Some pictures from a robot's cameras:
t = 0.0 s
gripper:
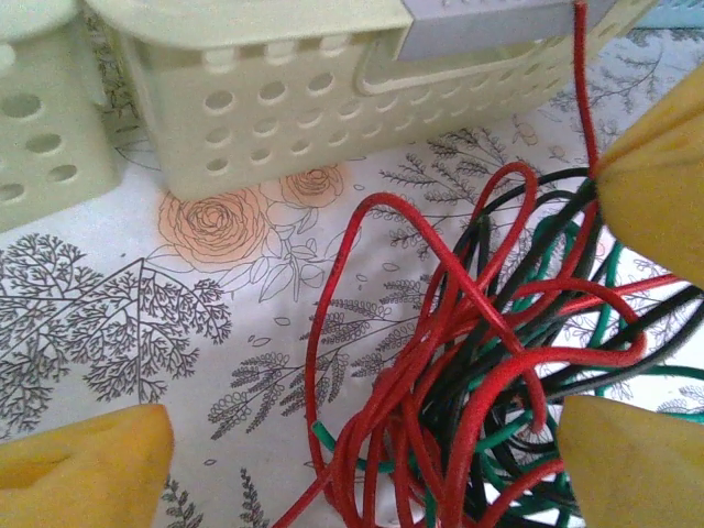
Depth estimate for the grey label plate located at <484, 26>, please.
Approximately 111 mm.
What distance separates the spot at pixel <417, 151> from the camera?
The depth is 196 mm.
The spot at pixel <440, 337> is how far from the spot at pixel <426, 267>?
Looks like 63 mm.
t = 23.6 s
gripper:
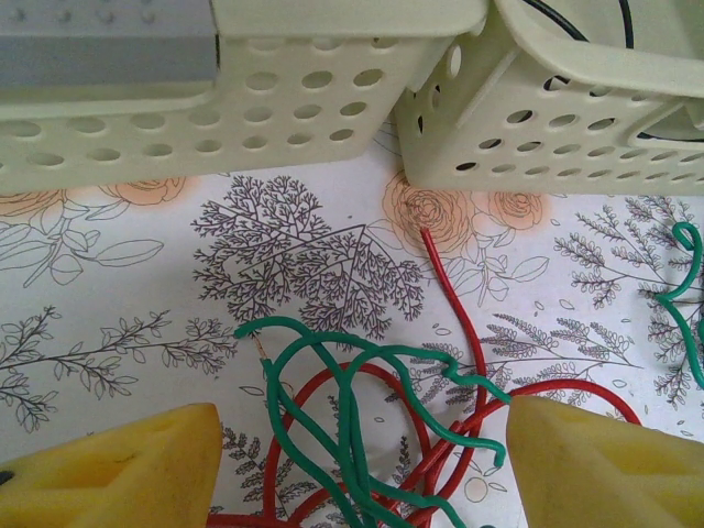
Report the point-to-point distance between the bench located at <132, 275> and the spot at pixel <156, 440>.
Around 79 mm, point to point.
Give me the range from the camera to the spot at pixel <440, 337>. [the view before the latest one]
About 113 mm.
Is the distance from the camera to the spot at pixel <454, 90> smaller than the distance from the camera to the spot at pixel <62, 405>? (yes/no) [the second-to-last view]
no
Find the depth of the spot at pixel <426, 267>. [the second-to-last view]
About 174 mm.
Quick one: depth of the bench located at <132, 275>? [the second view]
The camera is 138 mm from the bench located at <132, 275>.
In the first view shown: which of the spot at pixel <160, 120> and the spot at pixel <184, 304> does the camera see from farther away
The spot at pixel <184, 304> sits farther back.
